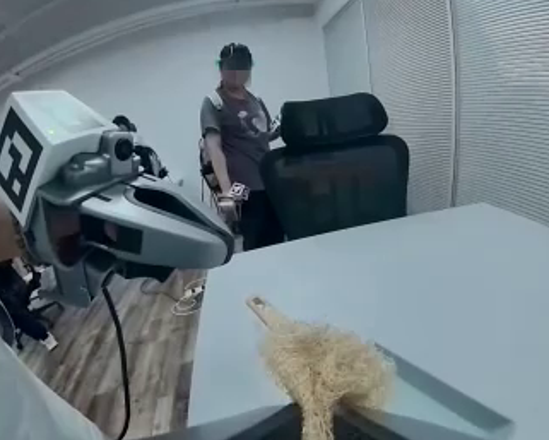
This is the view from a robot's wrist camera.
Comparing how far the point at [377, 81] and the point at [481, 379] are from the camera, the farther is the point at [377, 81].
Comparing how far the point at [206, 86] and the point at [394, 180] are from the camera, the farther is the point at [206, 86].
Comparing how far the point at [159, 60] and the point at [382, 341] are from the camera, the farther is the point at [159, 60].
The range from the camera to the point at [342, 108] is 79.7 centimetres.
